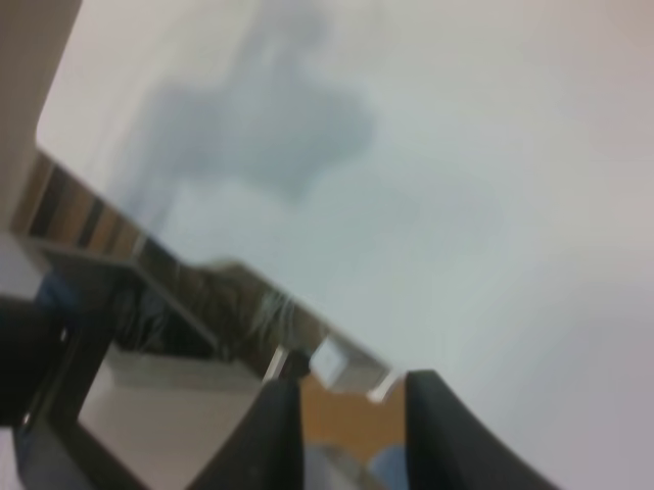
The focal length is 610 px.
Prompt: Determine whether pixel (494, 448) is positioned farther from the camera than pixel (99, 218). (yes/no)
Response: No

